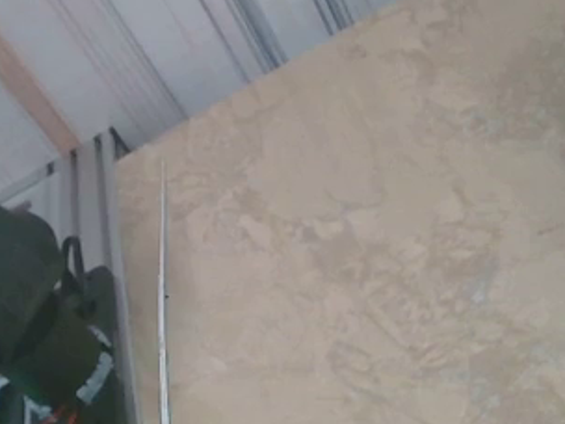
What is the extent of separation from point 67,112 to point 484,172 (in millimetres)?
425

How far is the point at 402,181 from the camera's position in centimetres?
50.5

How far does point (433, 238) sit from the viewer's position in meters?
0.46

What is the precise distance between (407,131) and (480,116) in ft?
0.16

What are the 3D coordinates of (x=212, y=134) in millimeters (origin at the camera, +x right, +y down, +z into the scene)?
(-63, -68, 649)

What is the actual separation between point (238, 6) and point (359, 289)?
0.36 metres

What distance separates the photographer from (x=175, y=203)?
1.966ft

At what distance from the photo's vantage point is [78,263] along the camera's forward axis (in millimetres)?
593

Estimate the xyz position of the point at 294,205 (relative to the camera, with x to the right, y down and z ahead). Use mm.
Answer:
(7, -5, 535)

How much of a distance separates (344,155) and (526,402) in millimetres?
239

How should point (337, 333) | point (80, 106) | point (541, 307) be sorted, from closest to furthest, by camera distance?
point (541, 307) → point (337, 333) → point (80, 106)

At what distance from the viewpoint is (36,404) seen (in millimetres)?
473

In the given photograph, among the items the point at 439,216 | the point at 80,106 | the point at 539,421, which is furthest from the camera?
the point at 80,106

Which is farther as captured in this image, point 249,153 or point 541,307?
point 249,153

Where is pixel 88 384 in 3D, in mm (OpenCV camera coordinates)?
(-127, 113, 466)

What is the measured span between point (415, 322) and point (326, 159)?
173 mm

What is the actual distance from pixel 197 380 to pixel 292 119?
0.24 metres

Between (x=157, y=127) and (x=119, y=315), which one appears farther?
(x=157, y=127)

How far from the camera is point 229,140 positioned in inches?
24.86

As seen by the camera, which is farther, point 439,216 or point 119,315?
point 119,315

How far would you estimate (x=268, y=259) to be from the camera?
19.95 inches

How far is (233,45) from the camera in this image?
726mm

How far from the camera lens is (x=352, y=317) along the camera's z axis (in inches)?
17.38
